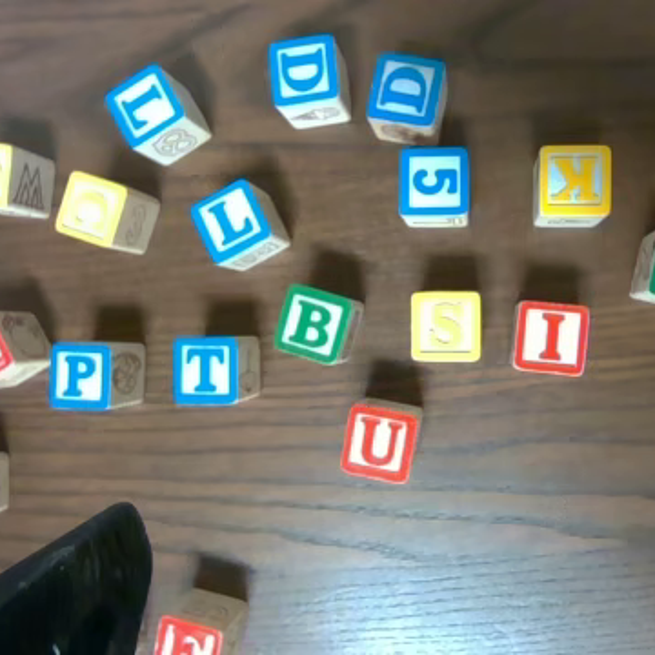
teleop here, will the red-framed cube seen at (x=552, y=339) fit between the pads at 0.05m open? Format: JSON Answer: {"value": true}
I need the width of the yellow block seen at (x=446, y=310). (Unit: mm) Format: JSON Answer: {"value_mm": 30}
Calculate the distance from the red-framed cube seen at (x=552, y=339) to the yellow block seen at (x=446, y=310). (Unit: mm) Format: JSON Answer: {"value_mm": 47}
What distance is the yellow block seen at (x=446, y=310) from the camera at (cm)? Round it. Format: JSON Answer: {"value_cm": 26}
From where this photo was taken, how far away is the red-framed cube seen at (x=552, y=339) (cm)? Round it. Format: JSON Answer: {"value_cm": 25}
